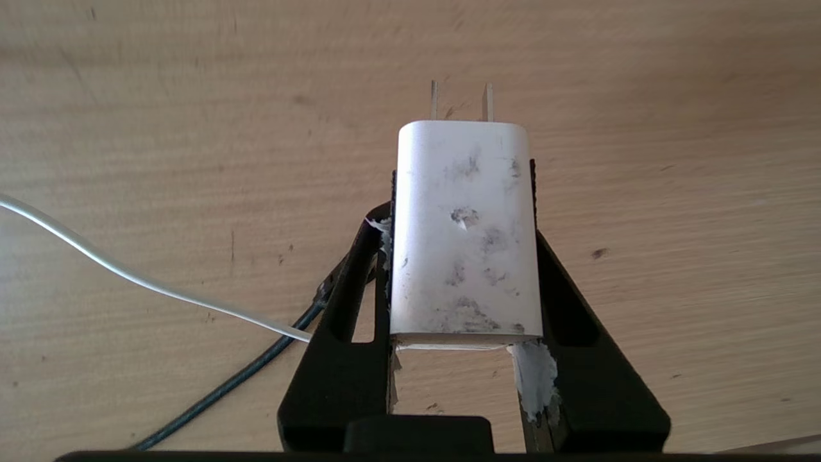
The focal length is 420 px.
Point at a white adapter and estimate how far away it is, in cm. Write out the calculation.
Location: (465, 300)
Edges: (394, 234), (535, 234)
Apparent size = 535 - 394 = 141 px
Actual size: about 3.1 cm
Depth = focal length * actual size / apparent size = 420 * 3.1 / 141 = 9.2 cm
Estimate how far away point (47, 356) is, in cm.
22.3
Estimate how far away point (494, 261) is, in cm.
8.9
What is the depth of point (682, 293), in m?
0.259
